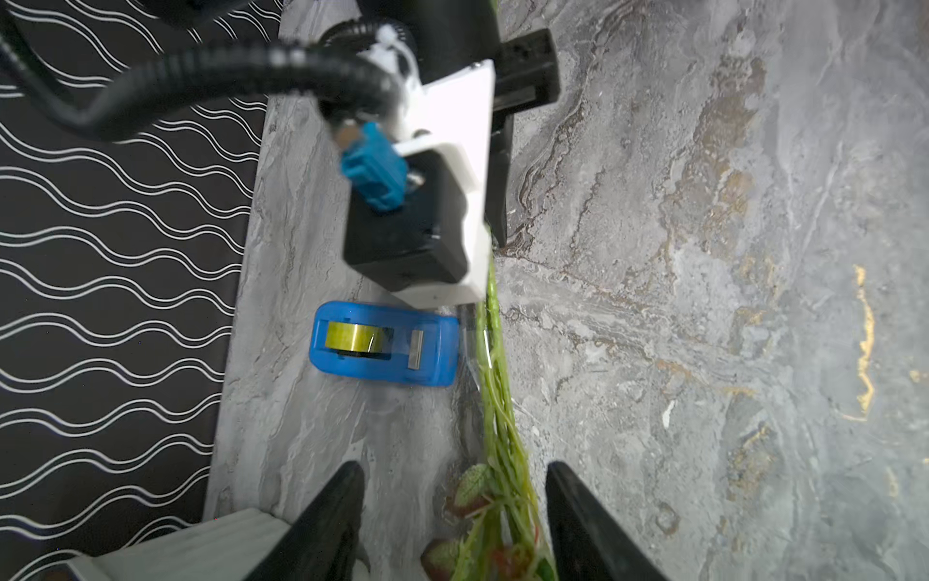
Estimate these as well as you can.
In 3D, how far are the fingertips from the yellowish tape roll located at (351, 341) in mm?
Roughly 156 mm

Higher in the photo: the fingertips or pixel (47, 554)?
The fingertips

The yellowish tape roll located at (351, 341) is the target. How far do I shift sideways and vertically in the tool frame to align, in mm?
76 mm left / 55 mm down

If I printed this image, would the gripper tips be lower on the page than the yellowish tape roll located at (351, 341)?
Yes

